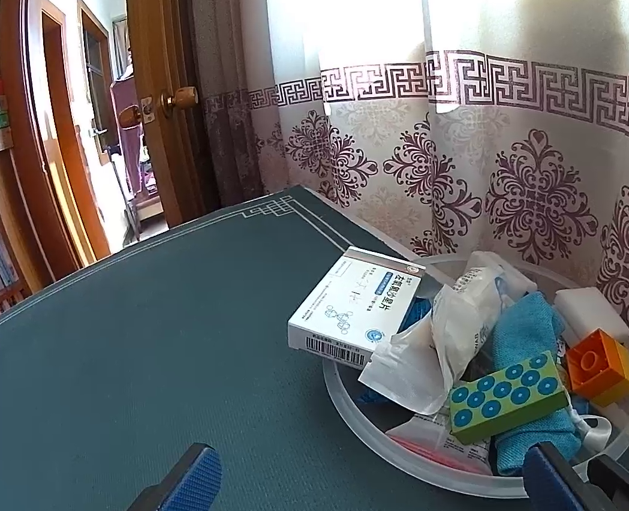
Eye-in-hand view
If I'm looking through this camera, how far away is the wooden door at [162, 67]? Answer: 74.8 cm
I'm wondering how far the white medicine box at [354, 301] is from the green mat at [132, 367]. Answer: 21.9 cm
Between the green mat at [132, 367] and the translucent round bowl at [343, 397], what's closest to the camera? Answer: The translucent round bowl
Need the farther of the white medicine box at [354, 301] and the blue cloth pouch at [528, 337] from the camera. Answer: The white medicine box
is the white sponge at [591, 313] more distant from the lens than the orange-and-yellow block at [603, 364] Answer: Yes
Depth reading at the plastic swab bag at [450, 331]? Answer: 19.3 cm
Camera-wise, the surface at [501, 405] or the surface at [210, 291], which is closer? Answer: The surface at [501, 405]
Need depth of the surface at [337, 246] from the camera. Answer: 43.2 cm
